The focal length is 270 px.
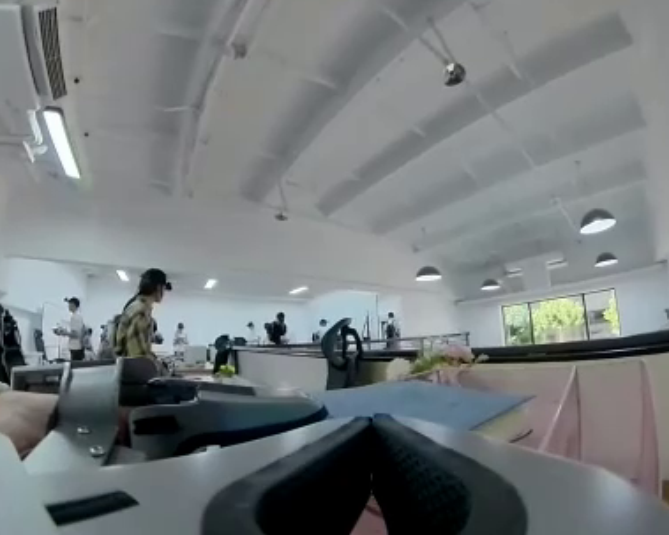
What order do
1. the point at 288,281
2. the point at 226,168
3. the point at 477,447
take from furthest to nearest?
1. the point at 288,281
2. the point at 226,168
3. the point at 477,447

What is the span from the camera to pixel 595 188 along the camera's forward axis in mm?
3273

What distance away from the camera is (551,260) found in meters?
4.430

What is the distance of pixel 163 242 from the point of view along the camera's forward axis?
13.932 feet

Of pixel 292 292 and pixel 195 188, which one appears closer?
pixel 195 188

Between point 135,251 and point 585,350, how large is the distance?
5394mm

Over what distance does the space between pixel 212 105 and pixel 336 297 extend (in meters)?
3.922

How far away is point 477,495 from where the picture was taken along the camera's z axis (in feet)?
0.150

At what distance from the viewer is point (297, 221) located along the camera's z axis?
5063mm

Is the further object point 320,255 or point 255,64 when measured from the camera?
point 320,255

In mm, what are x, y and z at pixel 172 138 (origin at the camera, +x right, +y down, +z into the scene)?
(-2109, -1646, 3077)

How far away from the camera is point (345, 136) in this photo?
3406 mm

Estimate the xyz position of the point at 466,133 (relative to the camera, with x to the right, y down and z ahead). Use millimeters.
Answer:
(1710, -1830, 3091)

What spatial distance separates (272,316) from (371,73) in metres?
4.262

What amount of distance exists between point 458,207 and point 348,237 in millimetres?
2198

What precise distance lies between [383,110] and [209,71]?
1.946 meters

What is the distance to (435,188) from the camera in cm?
429.6

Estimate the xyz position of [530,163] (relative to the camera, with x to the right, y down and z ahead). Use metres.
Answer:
(2.781, -1.574, 3.120)

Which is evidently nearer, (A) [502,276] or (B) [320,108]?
(B) [320,108]

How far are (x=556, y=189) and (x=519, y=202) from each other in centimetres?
70.3

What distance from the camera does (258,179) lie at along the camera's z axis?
4217mm

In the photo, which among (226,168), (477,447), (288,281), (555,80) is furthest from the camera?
(288,281)

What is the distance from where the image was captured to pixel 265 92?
2.658 m
